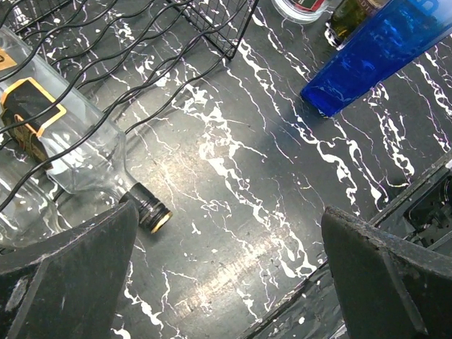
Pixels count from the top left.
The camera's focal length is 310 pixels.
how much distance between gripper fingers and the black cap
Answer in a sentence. I'd put it at 0.170 m.
